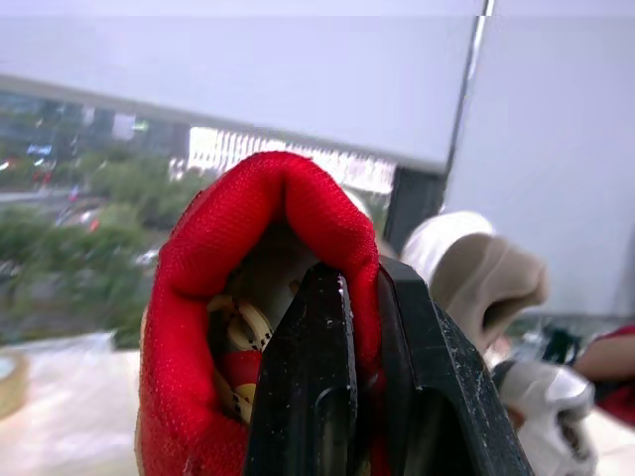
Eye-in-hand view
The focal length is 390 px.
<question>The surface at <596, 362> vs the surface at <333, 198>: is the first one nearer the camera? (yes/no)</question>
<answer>no</answer>
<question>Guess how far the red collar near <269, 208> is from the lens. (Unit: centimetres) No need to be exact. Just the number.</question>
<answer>8</answer>
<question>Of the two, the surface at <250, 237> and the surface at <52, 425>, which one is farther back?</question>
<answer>surface at <52, 425></answer>
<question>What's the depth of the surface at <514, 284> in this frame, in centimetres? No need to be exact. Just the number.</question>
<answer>28</answer>
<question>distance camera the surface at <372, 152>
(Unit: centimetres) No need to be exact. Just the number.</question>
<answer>107</answer>
